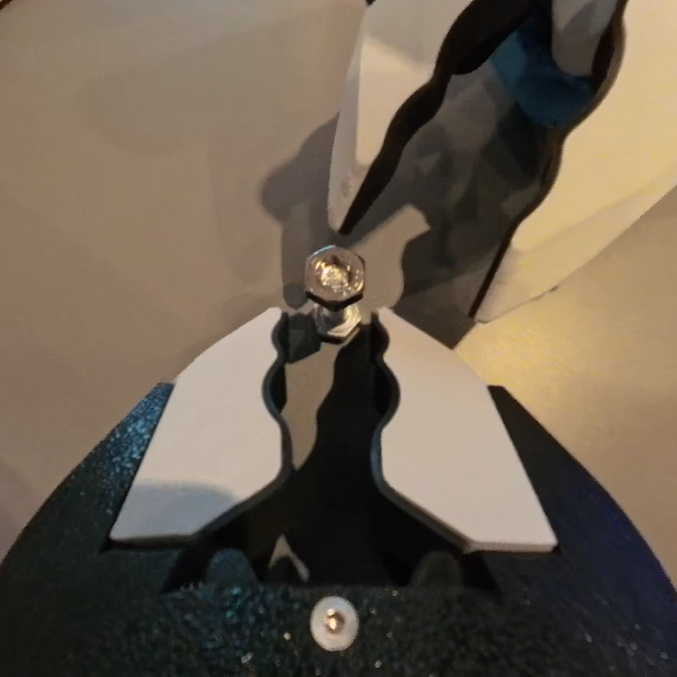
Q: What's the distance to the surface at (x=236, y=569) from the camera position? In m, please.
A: 0.057 m
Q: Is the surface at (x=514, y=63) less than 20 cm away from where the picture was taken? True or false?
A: true
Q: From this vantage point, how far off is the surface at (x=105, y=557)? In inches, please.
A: 2.3 in
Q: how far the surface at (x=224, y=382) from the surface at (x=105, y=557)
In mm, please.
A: 42 mm
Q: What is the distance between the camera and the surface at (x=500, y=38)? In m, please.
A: 0.129 m
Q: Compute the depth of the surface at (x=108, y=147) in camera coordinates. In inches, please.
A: 6.8 in
